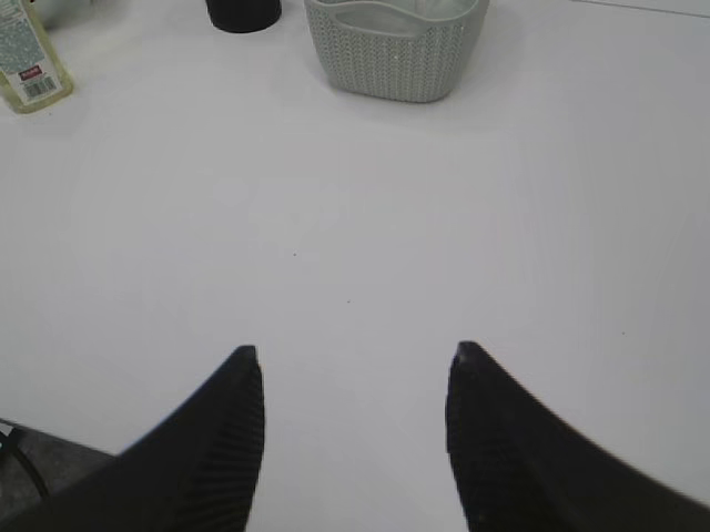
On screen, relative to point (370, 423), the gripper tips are higher.
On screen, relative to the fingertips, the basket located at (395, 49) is higher.
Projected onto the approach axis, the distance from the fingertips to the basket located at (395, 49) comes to 0.378 m.
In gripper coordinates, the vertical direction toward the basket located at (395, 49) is up.
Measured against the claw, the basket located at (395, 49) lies right.
